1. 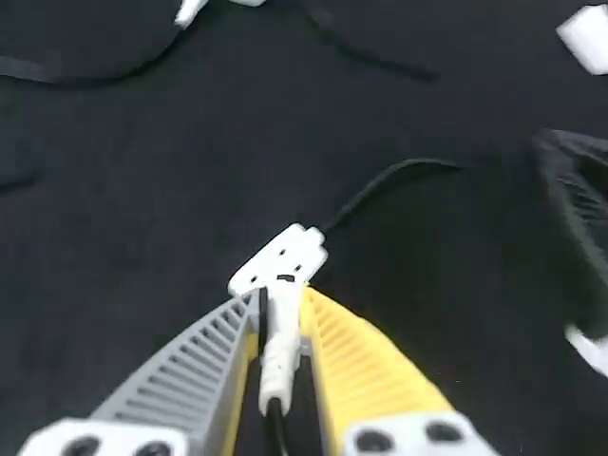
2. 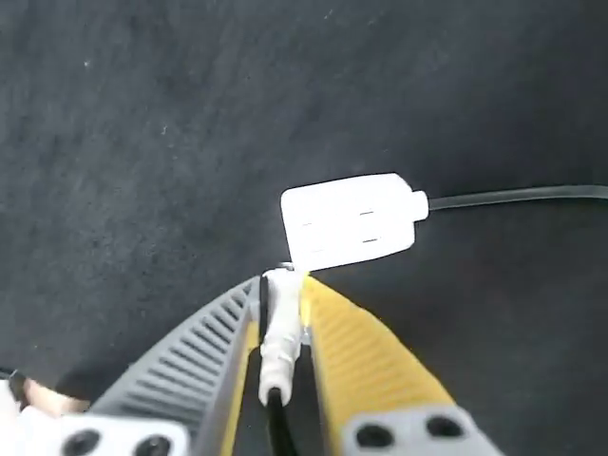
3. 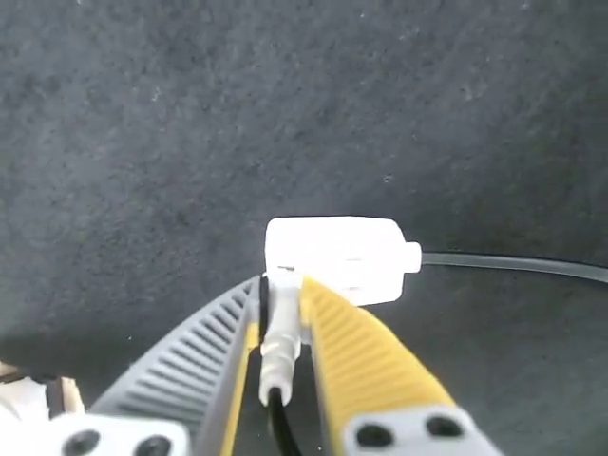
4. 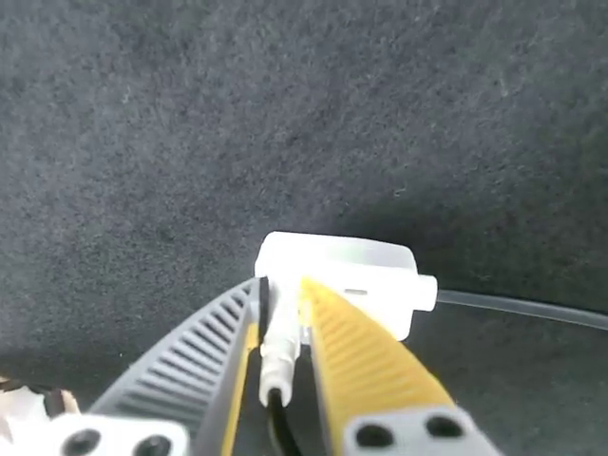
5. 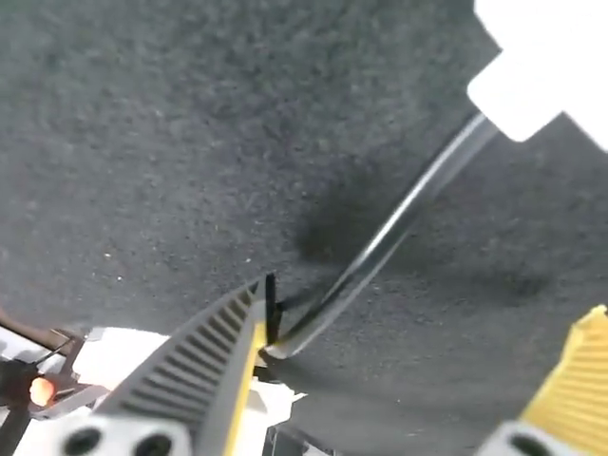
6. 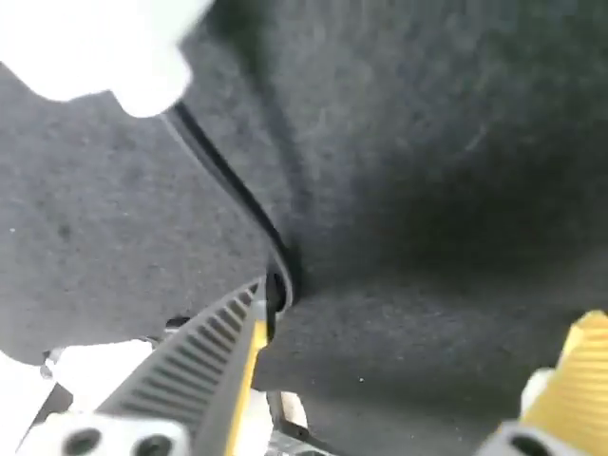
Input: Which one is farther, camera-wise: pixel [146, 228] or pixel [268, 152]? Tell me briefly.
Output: pixel [146, 228]
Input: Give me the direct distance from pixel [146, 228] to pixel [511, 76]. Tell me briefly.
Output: Looks like 0.10 metres.
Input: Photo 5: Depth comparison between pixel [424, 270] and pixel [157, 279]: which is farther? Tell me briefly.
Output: Pixel [157, 279] is farther.
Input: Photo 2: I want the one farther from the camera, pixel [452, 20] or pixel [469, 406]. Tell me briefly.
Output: The farther one is pixel [469, 406].
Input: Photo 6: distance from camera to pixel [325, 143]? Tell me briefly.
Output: I'd estimate 0.09 metres.
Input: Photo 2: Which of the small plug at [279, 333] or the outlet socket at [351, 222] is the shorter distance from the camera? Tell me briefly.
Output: Should be the small plug.
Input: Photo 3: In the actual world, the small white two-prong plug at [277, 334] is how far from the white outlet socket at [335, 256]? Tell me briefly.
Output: They're about 0.04 metres apart.
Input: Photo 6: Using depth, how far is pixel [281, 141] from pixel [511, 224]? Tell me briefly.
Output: Somewhere around 0.05 metres.
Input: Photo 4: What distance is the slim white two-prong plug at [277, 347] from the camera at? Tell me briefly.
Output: About 0.12 metres from the camera.
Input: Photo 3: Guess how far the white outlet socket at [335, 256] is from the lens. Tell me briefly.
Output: About 0.15 metres.
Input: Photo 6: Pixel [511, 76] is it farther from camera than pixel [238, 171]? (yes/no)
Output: no
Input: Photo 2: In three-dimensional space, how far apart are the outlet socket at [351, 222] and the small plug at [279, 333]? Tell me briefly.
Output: roughly 0.06 metres
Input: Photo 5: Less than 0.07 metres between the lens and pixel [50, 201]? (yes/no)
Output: no
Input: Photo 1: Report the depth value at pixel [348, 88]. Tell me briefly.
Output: Its depth is about 0.28 metres.
